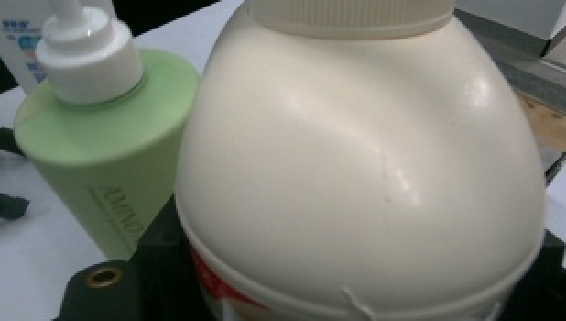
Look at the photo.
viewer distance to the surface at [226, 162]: 6.3 cm
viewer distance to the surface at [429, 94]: 6.1 cm
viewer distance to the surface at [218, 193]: 6.3 cm
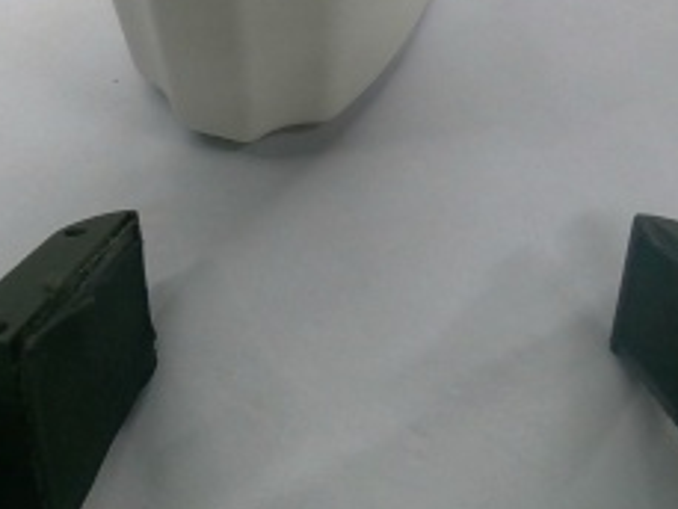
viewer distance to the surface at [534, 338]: 10.6 cm
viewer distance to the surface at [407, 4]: 12.3 cm
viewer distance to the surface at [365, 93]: 12.8 cm
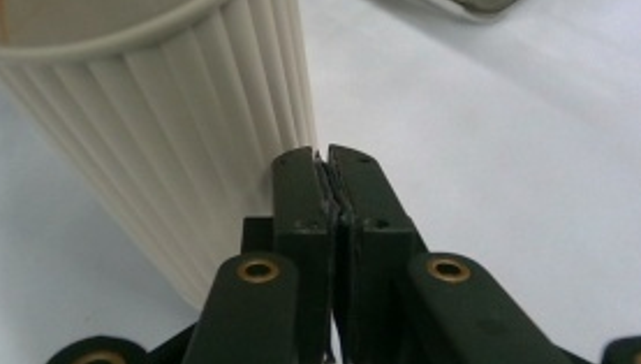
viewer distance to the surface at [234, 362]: 5.5 cm
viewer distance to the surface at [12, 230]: 18.0 cm
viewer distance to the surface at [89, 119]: 7.2 cm
